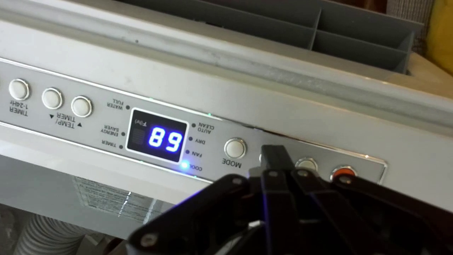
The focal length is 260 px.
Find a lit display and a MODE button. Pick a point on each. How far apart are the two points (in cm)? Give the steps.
Lit display: pixel (158, 136), depth ≈ 18.7 cm
MODE button: pixel (234, 148), depth ≈ 18.2 cm
Gap in the image plane ≈ 5.6 cm
Depth gap = 18.7 - 18.2 = 0.5 cm
Straight-line distance = √(gap in the image plane² + depth gap²) = √(5.6² + 0.5²) = 5.6 cm
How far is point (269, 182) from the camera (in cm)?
12.0
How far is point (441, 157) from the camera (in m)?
0.174
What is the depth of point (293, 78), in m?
0.183
